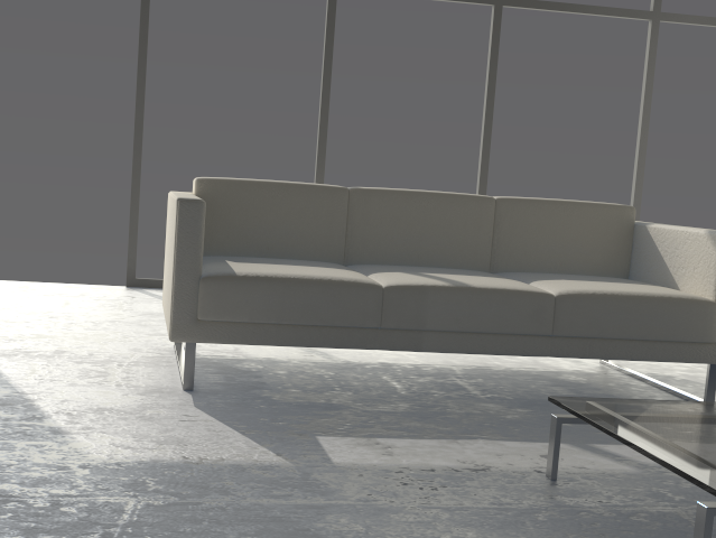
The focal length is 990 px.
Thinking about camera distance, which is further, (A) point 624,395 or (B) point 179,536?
(A) point 624,395

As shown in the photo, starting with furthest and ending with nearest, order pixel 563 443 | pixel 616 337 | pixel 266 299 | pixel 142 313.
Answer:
pixel 142 313, pixel 616 337, pixel 266 299, pixel 563 443

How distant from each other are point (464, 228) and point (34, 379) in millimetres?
1673

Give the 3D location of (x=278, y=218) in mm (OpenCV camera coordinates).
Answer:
(-291, -186, 3621)

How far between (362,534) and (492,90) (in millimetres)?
4213

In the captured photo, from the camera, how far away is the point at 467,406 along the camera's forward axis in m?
3.15

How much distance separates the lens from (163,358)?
11.5 feet

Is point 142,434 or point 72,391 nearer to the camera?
point 142,434

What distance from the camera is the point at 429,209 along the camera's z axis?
374cm

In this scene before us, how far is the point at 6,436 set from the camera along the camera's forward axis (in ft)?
7.78

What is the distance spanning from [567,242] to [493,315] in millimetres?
812

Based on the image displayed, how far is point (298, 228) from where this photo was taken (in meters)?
3.64

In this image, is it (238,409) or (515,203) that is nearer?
(238,409)

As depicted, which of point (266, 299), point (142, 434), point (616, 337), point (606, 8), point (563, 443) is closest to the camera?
point (142, 434)

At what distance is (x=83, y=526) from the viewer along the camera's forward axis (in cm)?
184

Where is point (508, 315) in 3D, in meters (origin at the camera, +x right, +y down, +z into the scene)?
(0.47, 0.15, 3.21)

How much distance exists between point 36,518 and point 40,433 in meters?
0.61

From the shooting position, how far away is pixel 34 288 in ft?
16.7

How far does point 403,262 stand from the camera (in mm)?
3746

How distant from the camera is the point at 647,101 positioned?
6.00 meters

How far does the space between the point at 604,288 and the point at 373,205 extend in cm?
88

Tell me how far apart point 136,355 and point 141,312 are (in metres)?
1.08

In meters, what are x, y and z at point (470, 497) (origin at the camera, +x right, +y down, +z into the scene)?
(0.25, 0.51, 2.23)
